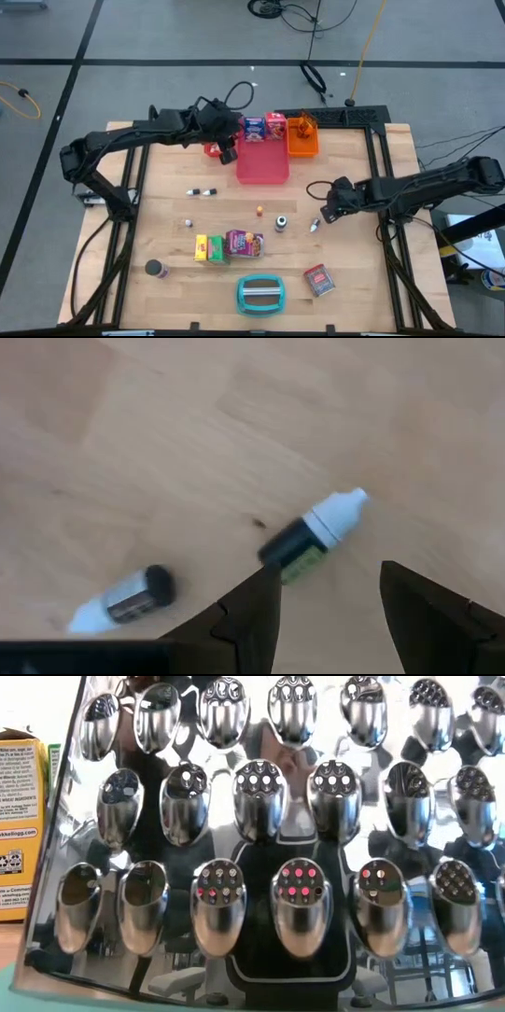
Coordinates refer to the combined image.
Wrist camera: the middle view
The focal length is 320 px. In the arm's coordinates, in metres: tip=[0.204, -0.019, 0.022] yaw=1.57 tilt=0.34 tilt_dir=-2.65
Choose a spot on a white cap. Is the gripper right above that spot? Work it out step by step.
White cap: at (336, 515)
Spot straight below the gripper: (334, 558)
Offset right in the picture ≈ 0.001 m
Offset up in the picture ≈ 0.019 m
Picture right, in the arm's axes = (cos(yaw), sin(yaw)) = (cos(1.57), sin(1.57)) = (0.001, 1.000)
Picture up, in the arm's axes = (-sin(yaw), cos(yaw)) = (-1.000, 0.001)
Move = offset right × picture right + offset up × picture up = 0.001 × (0.001, 1.000) + 0.019 × (-1.000, 0.001) = (-0.019, 0.001) m
New position = tip + move = (0.204, -0.019) + (-0.019, 0.001) = (0.185, -0.018) m
Distance to move = √((-0.019)² + 0.001²) = 0.019 m
Lined up (within 0.02 m)? 0.019 < 0.02, so yes
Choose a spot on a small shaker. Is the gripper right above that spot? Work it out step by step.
Small shaker: at (127, 600)
Spot straight below the gripper: (334, 558)
Offset right in the picture ≈ -0.086 m
Offset up in the picture ≈ -0.018 m
Picture right, in the arm's axes = (cos(yaw), sin(yaw)) = (cos(1.57), sin(1.57)) = (0.001, 1.000)
Picture up, in the arm's axes = (-sin(yaw), cos(yaw)) = (-1.000, 0.001)
Move = offset right × picture right + offset up × picture up = -0.086 × (0.001, 1.000) + (-0.018) × (-1.000, 0.001) = (0.018, -0.086) m
New position = tip + move = (0.204, -0.019) + (0.018, -0.086) = (0.222, -0.105) m
Distance to move = √(0.018² + (-0.086)²) = 0.088 m
Lined up (within 0.02 m)? 0.088 ≥ 0.02, so no
